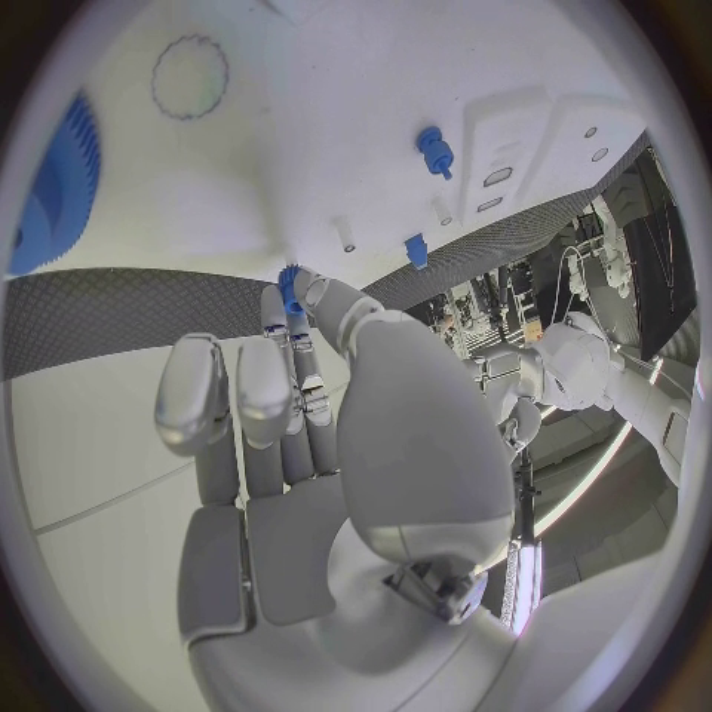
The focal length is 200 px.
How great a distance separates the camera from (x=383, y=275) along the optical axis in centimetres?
26.5

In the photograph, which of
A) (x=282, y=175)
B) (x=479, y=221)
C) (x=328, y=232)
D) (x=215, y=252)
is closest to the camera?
(x=282, y=175)

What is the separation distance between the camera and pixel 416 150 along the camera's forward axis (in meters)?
0.08

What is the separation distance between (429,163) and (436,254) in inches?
7.95

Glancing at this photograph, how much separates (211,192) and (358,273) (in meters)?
0.18

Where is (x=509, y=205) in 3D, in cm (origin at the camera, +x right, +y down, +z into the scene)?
(16.4, -12.5, 14.5)

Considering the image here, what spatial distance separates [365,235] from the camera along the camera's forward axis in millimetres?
154

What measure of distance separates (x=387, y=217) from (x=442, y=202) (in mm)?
46

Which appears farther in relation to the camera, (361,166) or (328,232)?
(328,232)

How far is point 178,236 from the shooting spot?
0.07 meters

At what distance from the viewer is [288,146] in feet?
0.21

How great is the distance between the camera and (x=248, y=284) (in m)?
0.16

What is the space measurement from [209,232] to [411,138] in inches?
4.40

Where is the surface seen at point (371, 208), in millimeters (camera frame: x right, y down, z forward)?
(15, -81, 122)

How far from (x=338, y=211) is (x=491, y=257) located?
0.41 metres

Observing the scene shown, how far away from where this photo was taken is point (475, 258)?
33.1cm

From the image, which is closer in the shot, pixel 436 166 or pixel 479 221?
pixel 436 166

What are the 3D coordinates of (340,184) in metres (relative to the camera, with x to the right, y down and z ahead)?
(-0.005, -0.075, 0.094)

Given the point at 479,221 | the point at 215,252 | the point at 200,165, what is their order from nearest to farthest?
1. the point at 200,165
2. the point at 215,252
3. the point at 479,221

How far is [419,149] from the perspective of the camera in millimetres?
81

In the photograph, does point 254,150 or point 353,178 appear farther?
point 353,178

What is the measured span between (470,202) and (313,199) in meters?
0.13

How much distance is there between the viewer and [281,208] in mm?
95
